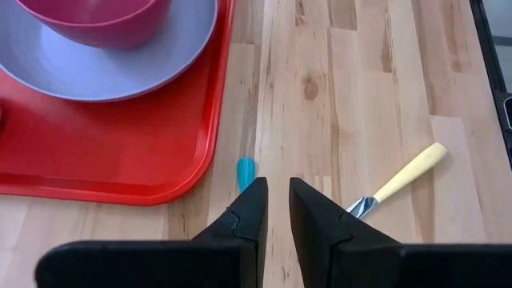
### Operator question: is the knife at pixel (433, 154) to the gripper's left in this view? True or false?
false

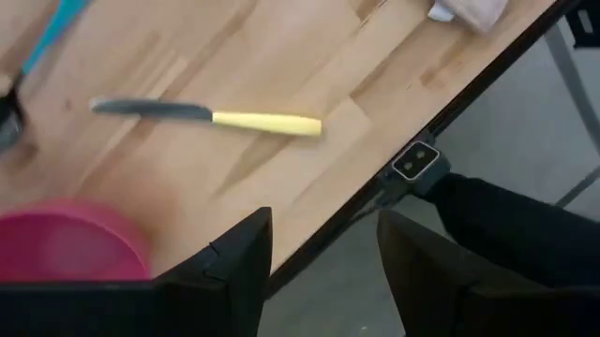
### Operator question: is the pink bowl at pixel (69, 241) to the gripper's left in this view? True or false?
true

